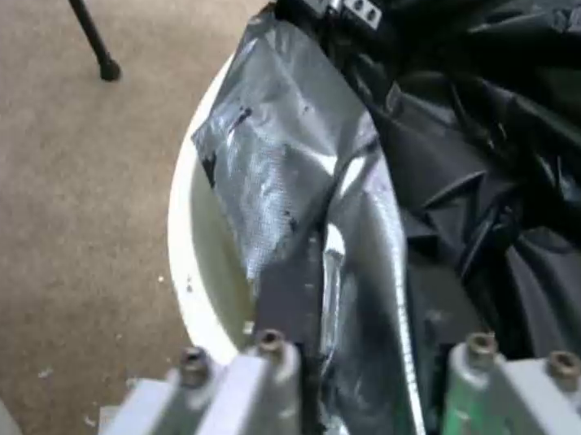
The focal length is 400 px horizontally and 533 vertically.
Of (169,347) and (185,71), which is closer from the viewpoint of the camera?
(169,347)

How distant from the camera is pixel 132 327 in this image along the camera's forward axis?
1.642ft

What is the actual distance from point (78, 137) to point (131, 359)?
1.077 ft

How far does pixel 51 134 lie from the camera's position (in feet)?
2.17

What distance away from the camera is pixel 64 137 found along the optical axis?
2.173ft

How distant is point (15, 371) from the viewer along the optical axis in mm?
454

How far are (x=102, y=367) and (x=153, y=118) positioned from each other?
1.196ft

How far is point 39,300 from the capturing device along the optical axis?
50.4cm

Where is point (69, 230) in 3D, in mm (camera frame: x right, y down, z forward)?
(-299, 14, 566)

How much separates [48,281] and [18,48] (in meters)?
0.42

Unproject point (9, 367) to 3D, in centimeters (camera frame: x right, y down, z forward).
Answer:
(-30.6, 12.4, 45.5)

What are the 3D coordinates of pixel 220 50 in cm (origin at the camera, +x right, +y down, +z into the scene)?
(-14.8, -26.6, 87.4)

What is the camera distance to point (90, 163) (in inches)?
25.22

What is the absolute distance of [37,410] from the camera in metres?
0.43

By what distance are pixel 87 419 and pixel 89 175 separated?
0.30 m

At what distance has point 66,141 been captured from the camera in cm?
65.8

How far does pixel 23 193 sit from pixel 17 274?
0.11m

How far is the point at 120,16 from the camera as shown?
2.883 ft

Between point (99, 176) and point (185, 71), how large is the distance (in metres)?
0.27

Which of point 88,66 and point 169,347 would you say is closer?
point 169,347

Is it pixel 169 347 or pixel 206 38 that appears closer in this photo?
pixel 169 347
